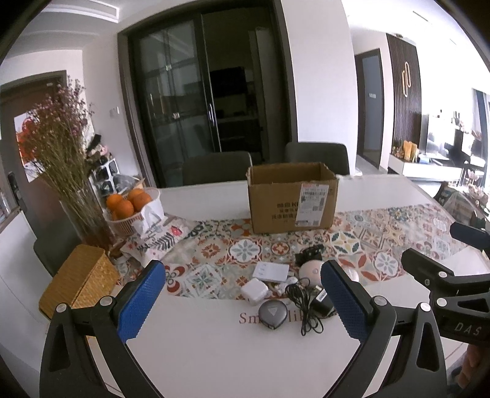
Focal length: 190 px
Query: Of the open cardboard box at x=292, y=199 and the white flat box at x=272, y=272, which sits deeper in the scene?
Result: The open cardboard box
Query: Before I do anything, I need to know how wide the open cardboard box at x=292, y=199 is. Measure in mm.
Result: 235 mm
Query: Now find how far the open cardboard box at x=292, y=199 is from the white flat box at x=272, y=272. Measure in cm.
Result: 18.6 cm
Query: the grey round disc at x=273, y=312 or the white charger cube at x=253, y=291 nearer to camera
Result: The grey round disc
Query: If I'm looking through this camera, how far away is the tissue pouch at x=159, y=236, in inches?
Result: 19.0 in
